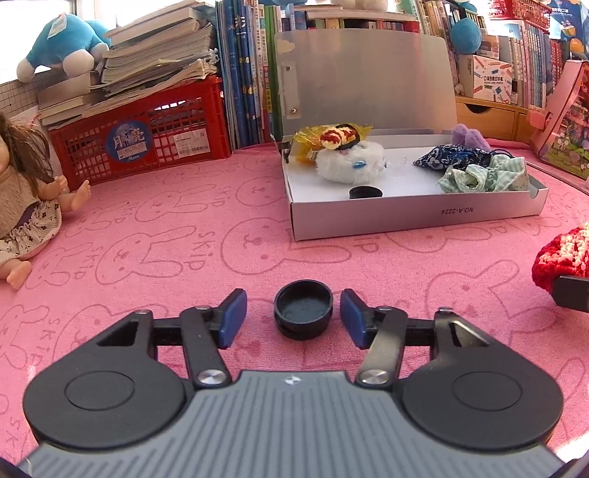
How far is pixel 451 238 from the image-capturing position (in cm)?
21.0

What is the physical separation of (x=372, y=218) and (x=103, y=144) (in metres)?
0.48

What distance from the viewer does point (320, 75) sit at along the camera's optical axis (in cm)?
39.4

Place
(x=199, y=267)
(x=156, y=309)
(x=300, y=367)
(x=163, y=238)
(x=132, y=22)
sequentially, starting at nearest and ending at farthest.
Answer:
(x=300, y=367)
(x=156, y=309)
(x=199, y=267)
(x=163, y=238)
(x=132, y=22)

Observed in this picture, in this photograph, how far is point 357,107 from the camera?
0.42 m

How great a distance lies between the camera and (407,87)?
1.308ft

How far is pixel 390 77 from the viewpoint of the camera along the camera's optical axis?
396 mm

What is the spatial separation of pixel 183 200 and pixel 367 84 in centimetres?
34.2

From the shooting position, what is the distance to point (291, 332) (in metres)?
0.15

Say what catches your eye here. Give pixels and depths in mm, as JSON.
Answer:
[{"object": "small black round cap", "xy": [303, 308], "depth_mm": 153}, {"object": "red crate", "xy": [147, 143], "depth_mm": 418}, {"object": "white fluffy toy", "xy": [349, 161], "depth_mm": 285}, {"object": "open silver box", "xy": [415, 216], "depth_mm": 214}]

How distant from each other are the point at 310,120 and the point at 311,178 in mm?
149

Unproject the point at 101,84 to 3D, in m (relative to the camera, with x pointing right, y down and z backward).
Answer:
(-0.340, -0.260, -0.345)

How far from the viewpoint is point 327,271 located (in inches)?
7.60

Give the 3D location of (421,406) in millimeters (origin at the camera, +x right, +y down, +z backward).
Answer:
(27, 38, -46)

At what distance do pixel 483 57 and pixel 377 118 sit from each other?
1.034ft

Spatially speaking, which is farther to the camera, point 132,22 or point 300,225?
point 132,22

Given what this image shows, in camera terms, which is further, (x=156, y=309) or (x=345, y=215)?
(x=345, y=215)

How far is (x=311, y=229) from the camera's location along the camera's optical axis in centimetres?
21.7
